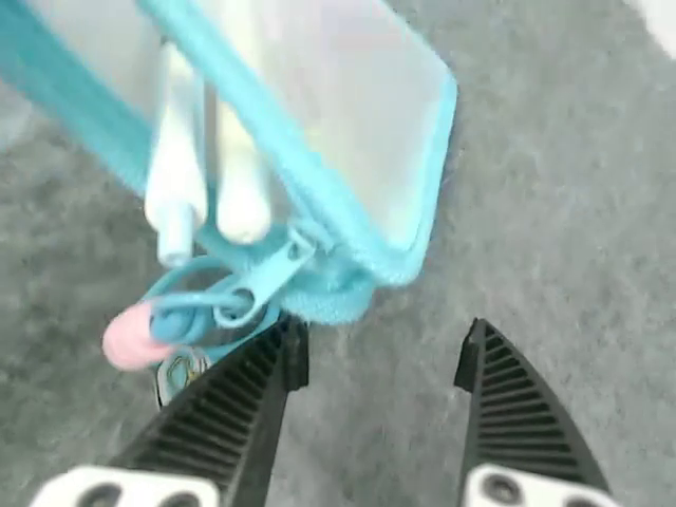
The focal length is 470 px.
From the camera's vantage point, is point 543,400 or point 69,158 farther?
point 69,158

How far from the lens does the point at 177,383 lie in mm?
183

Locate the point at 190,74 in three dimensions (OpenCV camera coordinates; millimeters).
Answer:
(-33, -37, 99)

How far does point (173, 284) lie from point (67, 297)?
39 mm

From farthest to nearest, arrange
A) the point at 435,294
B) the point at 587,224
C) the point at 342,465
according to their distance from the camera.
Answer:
1. the point at 587,224
2. the point at 435,294
3. the point at 342,465

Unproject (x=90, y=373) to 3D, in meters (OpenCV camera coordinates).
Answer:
(-0.096, 0.045, 0.179)

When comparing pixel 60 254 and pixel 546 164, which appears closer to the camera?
pixel 60 254

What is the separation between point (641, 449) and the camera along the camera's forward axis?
0.243 metres

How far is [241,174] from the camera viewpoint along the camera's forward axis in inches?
3.53

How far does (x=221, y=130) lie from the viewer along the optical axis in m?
0.092

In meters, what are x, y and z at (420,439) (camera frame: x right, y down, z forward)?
(0.032, 0.082, 0.210)

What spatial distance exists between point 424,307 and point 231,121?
156 mm

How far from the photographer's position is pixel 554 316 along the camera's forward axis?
0.250 meters

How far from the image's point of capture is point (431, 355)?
22.2 cm

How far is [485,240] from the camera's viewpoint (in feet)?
0.820

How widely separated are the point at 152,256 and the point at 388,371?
0.113 meters

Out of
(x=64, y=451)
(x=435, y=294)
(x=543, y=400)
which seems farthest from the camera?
(x=435, y=294)

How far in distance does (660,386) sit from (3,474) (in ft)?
0.995

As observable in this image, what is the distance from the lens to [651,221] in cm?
29.1

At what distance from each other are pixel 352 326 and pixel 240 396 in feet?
0.398

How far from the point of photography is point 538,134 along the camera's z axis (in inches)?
11.10

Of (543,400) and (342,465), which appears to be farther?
(342,465)

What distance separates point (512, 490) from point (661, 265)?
265 millimetres
